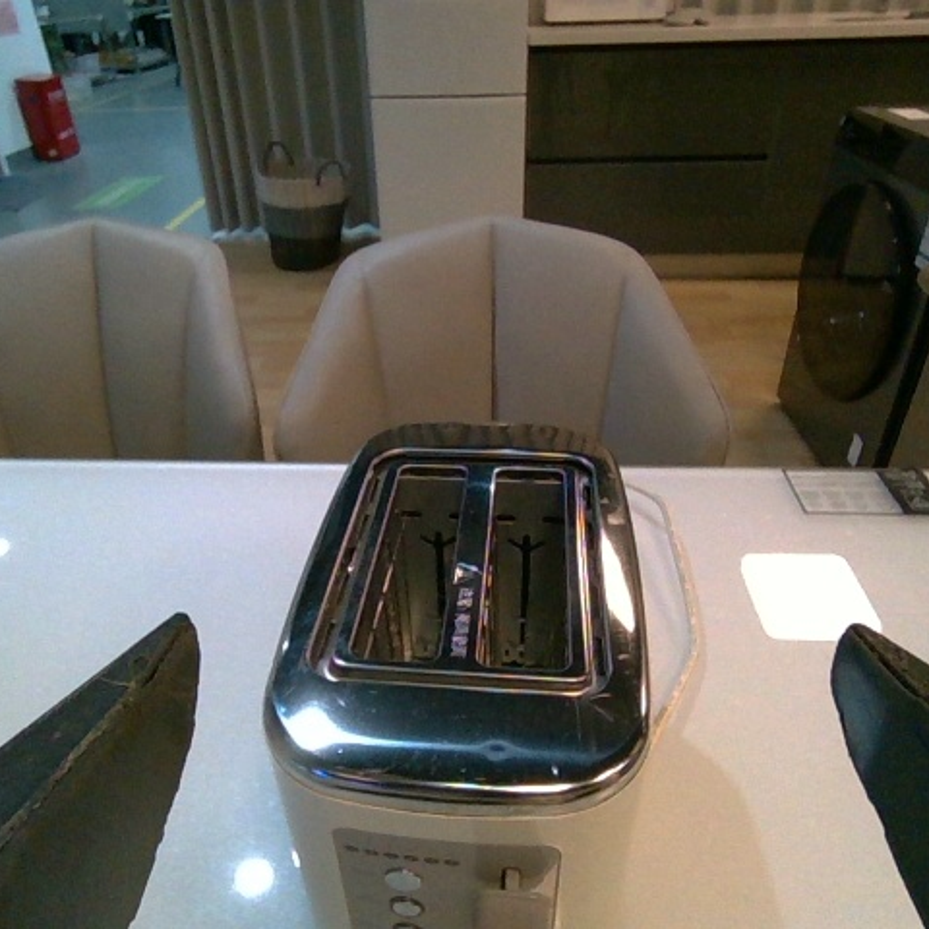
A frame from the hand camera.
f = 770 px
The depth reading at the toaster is 30.6cm.
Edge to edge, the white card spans 9.3cm.
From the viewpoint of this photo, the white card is 61.4cm away.
